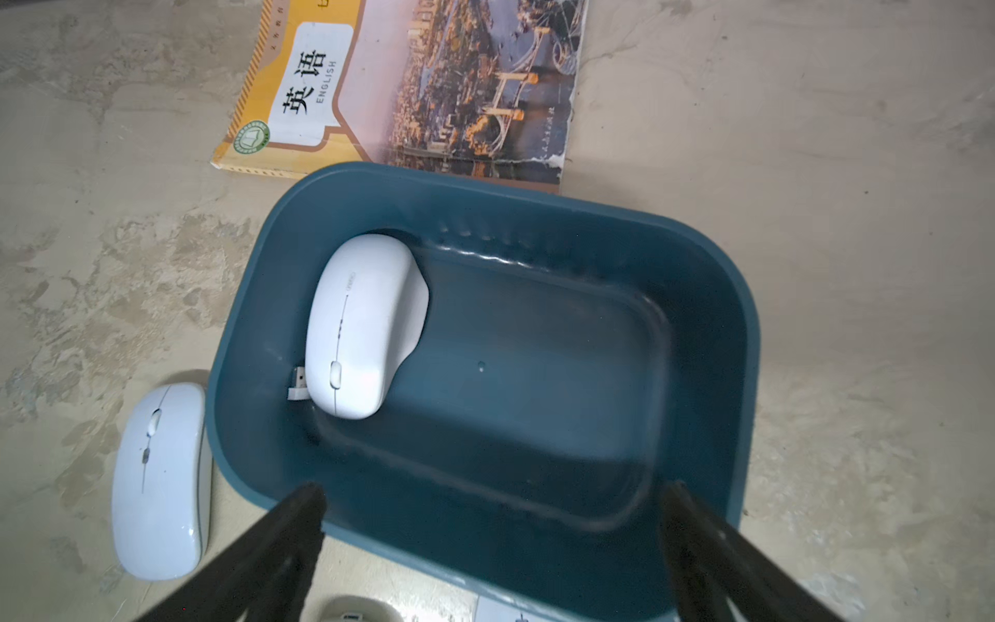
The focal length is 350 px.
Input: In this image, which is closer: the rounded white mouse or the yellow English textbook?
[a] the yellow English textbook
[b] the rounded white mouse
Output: b
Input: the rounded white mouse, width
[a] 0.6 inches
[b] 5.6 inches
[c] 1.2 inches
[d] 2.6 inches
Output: d
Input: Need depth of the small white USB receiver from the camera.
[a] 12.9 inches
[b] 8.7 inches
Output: b
